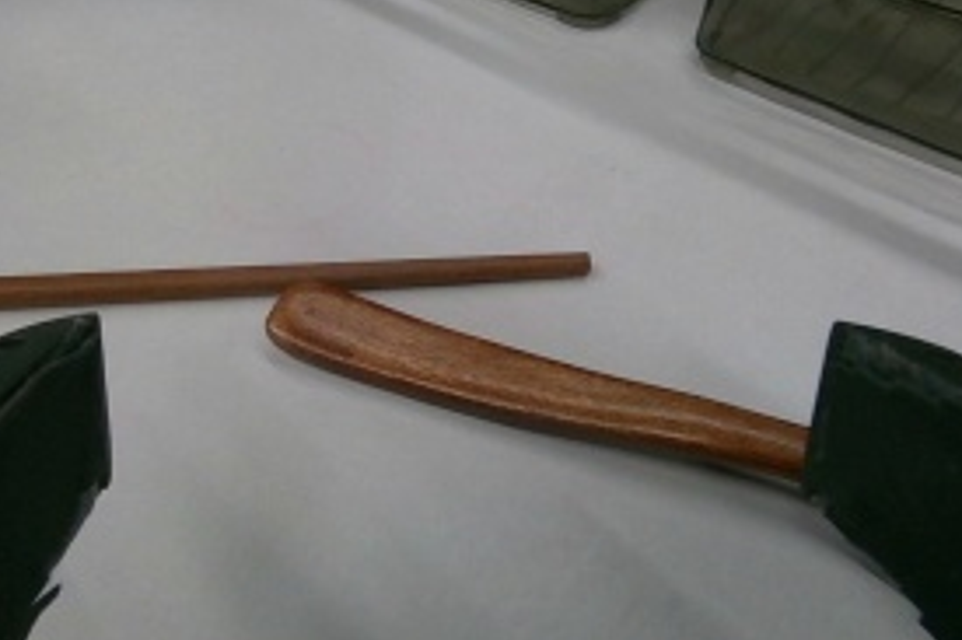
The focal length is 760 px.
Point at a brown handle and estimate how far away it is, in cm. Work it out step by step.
Position in the image: (494, 382)
Edges: (526, 426), (544, 362)
Apparent span = √((544 - 526)² + (426 - 362)²) = 66 px
Physical span ≈ 1.2 cm
Depth = focal length · physical span / apparent span = 760 · 1.2 / 66 = 13.8 cm
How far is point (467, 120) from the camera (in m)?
0.195
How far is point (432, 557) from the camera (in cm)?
12.3
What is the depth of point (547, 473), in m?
0.131
